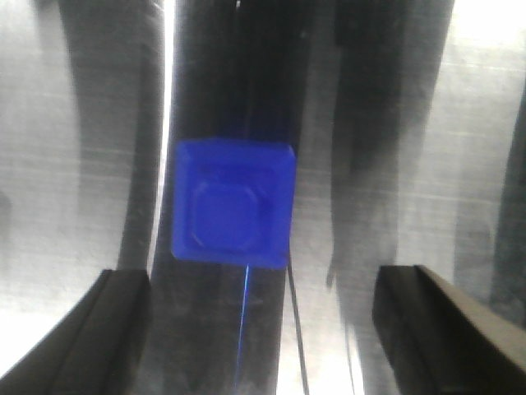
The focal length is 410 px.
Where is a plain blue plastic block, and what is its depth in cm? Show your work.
Pixel: (234, 184)
Edge pixels: (174, 198), (292, 207)
Size in pixels = sqrt((292 - 174)^2 + (207 - 198)^2) = 118 px
Actual size ≈ 4.5 cm
Distance = focal length * actual size / size in pixels = 410 * 4.5 / 118 = 15.6 cm
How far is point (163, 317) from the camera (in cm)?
23.4
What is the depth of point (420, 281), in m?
0.102
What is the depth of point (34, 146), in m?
0.228
